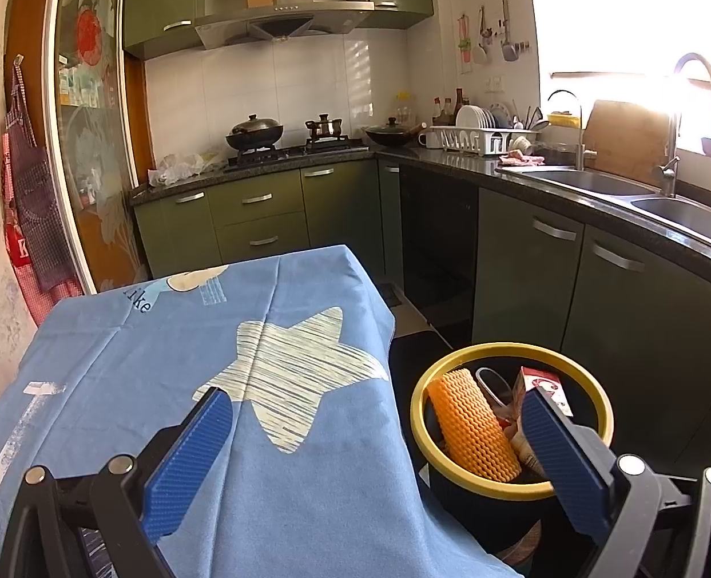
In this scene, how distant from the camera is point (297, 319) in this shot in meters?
0.458

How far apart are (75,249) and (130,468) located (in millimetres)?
1249

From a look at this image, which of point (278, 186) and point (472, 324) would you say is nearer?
point (472, 324)

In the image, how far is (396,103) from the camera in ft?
6.740

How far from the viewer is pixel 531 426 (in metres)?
0.094

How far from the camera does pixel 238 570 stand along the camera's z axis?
0.562ft

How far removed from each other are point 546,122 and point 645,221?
0.905 m

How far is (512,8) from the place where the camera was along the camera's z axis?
42.87 inches

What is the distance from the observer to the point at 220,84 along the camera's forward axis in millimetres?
1746

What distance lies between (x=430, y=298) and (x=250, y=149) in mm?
1204

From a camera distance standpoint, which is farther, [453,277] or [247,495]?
[453,277]

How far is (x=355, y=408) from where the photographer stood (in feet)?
1.013

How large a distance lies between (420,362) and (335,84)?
5.566 ft

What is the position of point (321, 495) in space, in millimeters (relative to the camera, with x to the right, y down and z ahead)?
(-27, 153, 230)

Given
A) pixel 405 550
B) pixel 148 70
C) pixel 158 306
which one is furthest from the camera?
pixel 148 70

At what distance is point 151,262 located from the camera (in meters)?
1.586

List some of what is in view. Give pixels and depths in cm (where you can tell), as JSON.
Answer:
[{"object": "cloth", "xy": [179, 354], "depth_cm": 40.8}, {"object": "orange foam net", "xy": [474, 426]}, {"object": "sink", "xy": [706, 225]}]

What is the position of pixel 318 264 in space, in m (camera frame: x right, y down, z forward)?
(-0.061, -0.040, 0.574)
